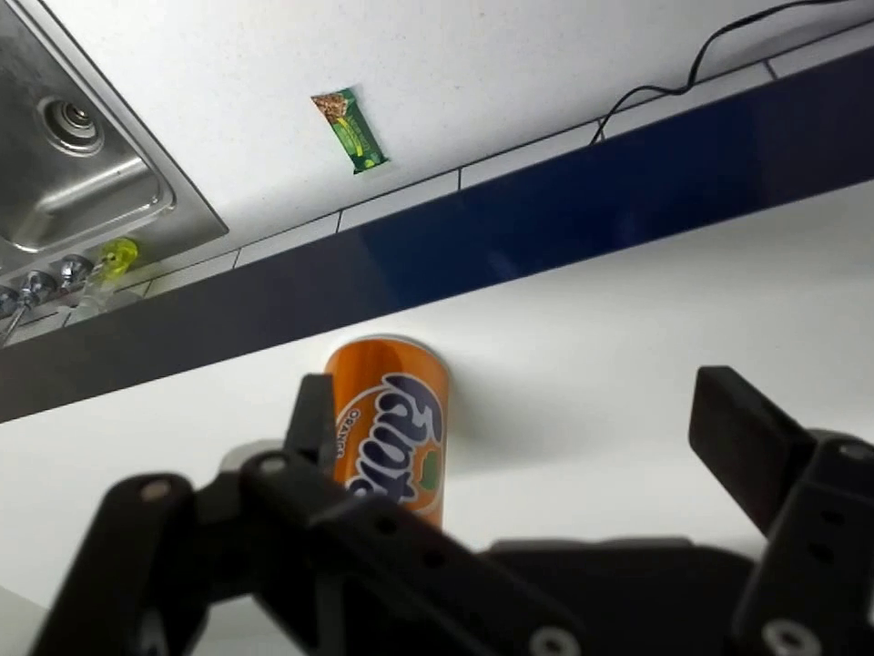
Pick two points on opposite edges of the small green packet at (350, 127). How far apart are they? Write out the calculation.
Real size ≈ 11.8 cm
Endpoints: (331, 93), (373, 166)
Apparent size = √((373 - 331)² + (166 - 93)²) = 84 px
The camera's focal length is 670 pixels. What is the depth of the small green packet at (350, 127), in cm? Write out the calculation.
Distance = focal length · real size / apparent size = 670 · 11.8 / 84 = 94.1 cm
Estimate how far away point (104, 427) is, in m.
0.355
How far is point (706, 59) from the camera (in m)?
0.811
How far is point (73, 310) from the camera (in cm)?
117.8
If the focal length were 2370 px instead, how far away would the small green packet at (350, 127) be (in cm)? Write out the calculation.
Distance = focal length · real size / apparent size = 2370 · 11.8 / 84 = 332.9 cm
